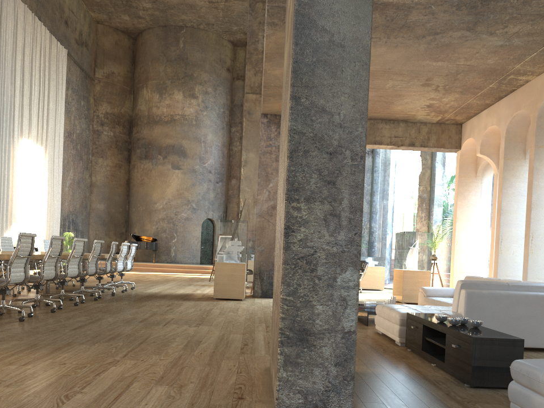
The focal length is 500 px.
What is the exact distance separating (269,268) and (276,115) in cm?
321

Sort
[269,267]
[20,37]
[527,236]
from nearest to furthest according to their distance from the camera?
[527,236] → [269,267] → [20,37]

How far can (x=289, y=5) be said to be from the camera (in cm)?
354

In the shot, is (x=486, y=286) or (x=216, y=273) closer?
(x=486, y=286)

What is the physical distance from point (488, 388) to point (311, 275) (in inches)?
68.2

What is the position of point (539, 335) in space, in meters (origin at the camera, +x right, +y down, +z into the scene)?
(2.81, 1.37, 5.14)

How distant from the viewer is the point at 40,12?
61.2 feet

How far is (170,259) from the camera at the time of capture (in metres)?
23.6

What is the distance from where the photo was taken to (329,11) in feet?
9.74

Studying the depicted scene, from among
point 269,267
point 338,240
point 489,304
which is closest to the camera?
point 338,240

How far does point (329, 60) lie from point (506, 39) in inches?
196

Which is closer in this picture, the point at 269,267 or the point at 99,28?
the point at 269,267

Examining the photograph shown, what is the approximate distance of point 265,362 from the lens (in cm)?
400

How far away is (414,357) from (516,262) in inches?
204

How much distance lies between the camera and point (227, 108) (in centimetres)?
2593

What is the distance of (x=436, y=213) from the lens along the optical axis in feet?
84.4

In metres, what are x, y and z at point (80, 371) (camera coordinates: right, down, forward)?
(-1.35, 1.18, 3.40)

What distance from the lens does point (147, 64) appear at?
82.3 ft

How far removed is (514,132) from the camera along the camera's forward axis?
894 cm

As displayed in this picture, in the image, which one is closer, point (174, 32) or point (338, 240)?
point (338, 240)

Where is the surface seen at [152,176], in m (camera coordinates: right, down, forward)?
(-5.75, -1.28, 24.23)

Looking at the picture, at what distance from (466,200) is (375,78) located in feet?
12.8

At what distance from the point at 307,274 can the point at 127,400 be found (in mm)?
1281
